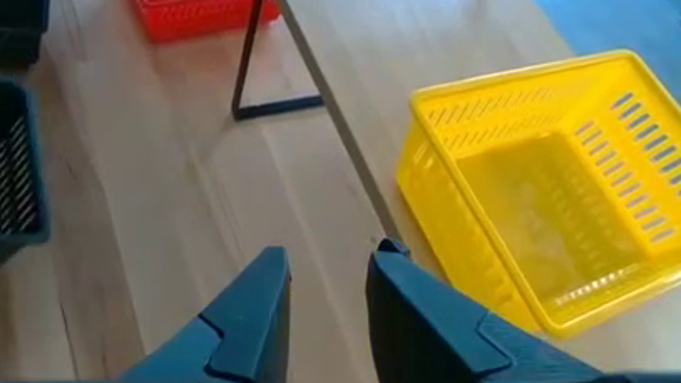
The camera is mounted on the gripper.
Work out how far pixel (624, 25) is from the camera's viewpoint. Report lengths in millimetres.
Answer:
The camera is 2379 millimetres from pixel (624, 25).
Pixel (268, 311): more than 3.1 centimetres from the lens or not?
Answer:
Yes.
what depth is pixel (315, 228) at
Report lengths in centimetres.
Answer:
Somewhere near 42.8 centimetres.
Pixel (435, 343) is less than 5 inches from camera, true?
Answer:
Yes.
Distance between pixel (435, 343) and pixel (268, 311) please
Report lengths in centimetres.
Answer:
Best guess: 2.3 centimetres.
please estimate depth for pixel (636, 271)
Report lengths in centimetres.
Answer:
Pixel (636, 271) sits about 29.6 centimetres away.
